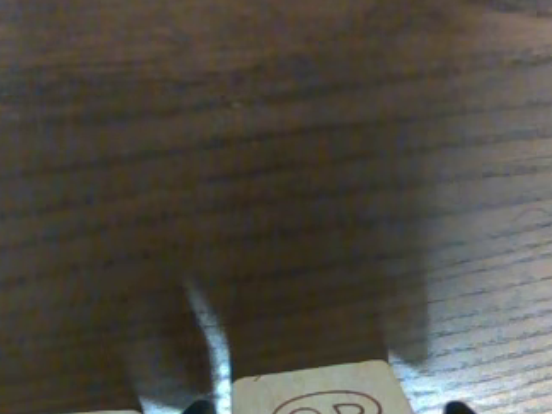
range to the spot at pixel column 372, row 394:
0.09 meters.
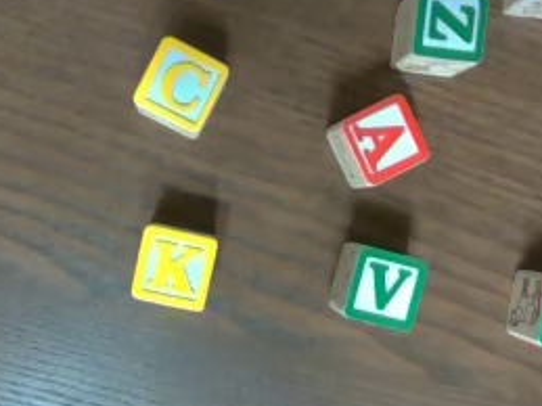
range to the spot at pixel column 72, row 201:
0.29 meters.
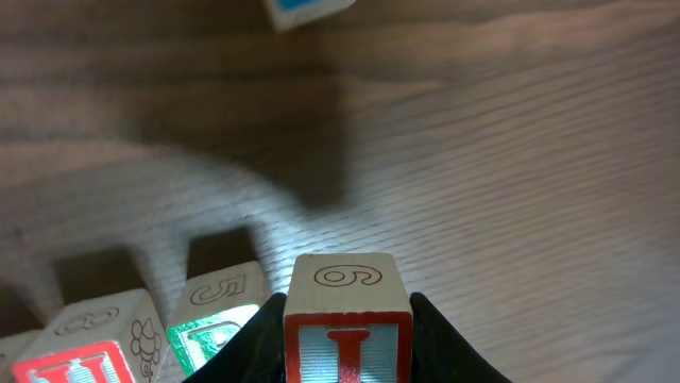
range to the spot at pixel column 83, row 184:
0.12 meters.
